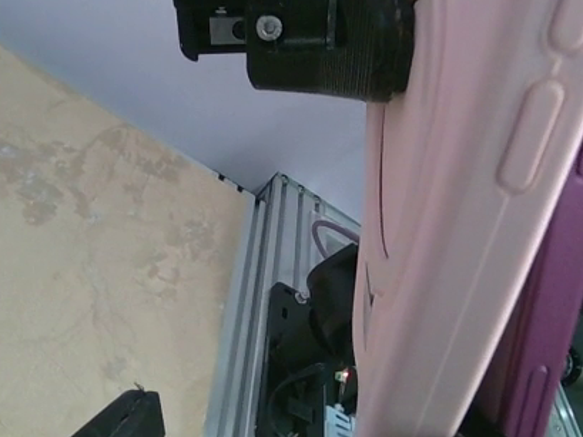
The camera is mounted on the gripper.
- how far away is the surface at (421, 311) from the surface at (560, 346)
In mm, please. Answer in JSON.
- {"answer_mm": 19}
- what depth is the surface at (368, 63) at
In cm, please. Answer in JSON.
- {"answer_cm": 9.7}
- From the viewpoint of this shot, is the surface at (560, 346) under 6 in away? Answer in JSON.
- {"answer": true}
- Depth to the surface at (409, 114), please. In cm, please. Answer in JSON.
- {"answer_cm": 8.5}
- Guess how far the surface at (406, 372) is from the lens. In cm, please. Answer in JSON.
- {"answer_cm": 7.2}
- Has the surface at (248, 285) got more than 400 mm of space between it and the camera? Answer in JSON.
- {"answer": true}
